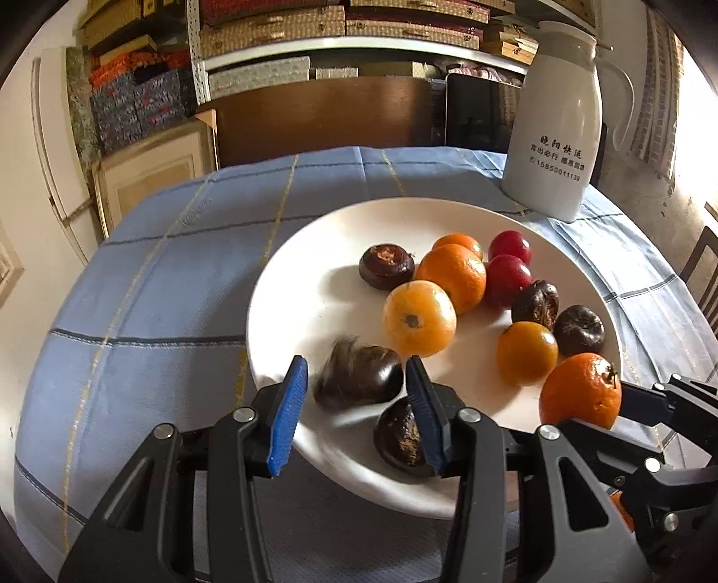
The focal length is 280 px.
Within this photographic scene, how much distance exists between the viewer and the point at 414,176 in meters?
0.383

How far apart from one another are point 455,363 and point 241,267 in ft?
0.652

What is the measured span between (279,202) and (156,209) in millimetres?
230

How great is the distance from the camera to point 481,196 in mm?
340

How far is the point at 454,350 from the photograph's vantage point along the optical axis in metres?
0.166

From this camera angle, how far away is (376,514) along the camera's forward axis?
0.346 ft

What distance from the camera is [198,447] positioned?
6.6 cm

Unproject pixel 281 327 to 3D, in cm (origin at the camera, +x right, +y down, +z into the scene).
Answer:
(-4.5, 1.9, 16.1)

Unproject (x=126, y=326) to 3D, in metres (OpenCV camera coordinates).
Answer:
(-0.210, 0.029, 0.188)

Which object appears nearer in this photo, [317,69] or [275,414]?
[275,414]

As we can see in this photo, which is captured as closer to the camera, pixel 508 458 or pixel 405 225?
pixel 508 458

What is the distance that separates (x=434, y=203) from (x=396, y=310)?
15.2 centimetres

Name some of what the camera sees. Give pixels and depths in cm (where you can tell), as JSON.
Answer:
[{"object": "tall white jug", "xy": [552, 135], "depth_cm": 23.9}, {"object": "chair", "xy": [705, 274]}, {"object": "dark water chestnut", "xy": [359, 384]}, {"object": "white plate", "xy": [314, 305], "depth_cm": 19.0}]

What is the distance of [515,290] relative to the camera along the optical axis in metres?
0.158

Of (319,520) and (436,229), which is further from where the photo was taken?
(436,229)

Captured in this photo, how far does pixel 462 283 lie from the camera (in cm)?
15.8

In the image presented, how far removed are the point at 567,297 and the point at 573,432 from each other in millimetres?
149

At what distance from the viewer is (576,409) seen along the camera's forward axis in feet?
0.268
